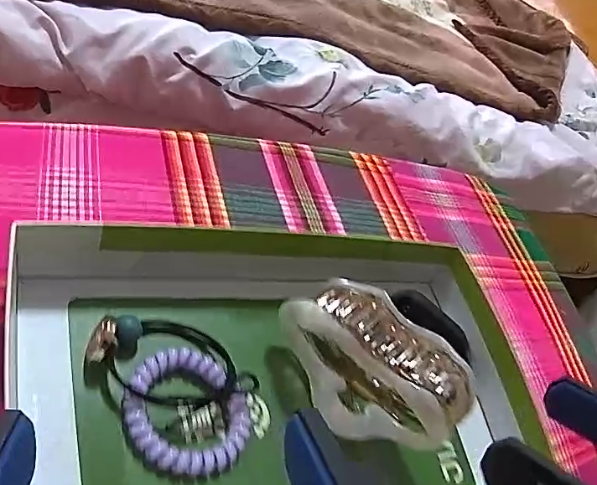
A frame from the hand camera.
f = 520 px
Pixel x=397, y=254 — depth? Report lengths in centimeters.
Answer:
28.1
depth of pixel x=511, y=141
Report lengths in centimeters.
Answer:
76.6
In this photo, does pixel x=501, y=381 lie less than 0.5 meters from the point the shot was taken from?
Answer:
Yes
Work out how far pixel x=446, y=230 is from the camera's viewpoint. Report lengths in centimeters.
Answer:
37.3
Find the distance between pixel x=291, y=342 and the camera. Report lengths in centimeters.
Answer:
23.5
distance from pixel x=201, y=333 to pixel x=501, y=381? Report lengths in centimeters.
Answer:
16.6
